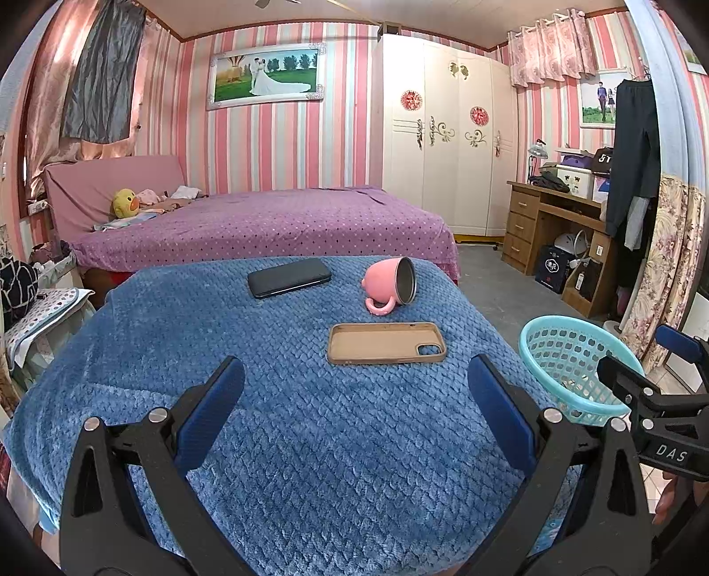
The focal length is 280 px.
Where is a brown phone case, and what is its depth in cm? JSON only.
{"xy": [392, 343], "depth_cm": 35.3}
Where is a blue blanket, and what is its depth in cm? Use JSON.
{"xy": [331, 468], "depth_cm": 19.1}
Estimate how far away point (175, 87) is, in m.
2.089
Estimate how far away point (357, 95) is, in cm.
254.6
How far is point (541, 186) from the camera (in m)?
1.727
